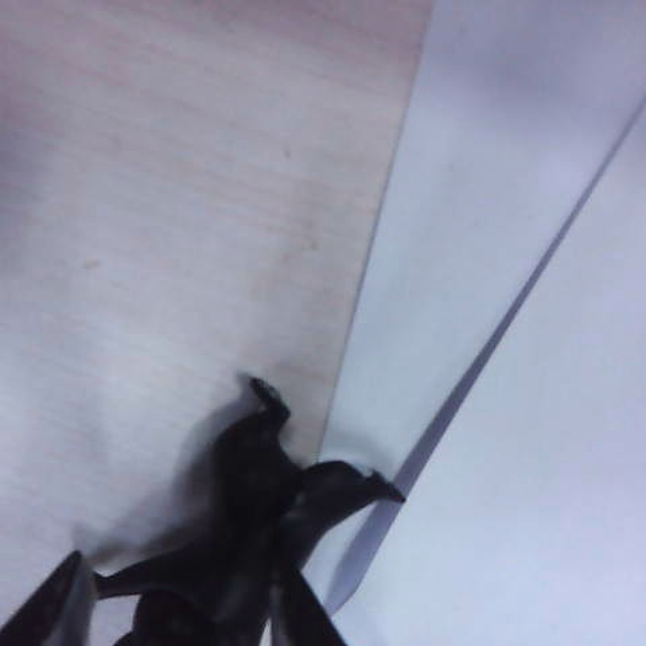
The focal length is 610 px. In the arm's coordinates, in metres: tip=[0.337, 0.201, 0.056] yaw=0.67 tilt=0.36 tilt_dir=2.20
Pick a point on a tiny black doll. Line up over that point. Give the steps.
Tiny black doll: at (250, 512)
Spot straight below the gripper: (199, 488)
Error right in the image ≈ 0.009 m
Error up in the image ≈ 0.000 m
Image right, in the arm's axes = (cos(yaw), sin(yaw)) = (cos(0.67), sin(0.67)) = (0.784, 0.621)
Image up, in the arm's axes = (-sin(yaw), cos(yaw)) = (-0.621, 0.784)
Move = error right × image right + error up × image up = 0.009 × (0.784, 0.621) + 0.000 × (-0.621, 0.784) = (0.007, 0.006) m
Target = tip + move = (0.337, 0.201) + (0.007, 0.006) = (0.344, 0.207) m
Distance to move = √(0.007² + 0.006²) = 0.009 m
Lined up before the move (within 0.02 m)? 0.009 < 0.02, so yes
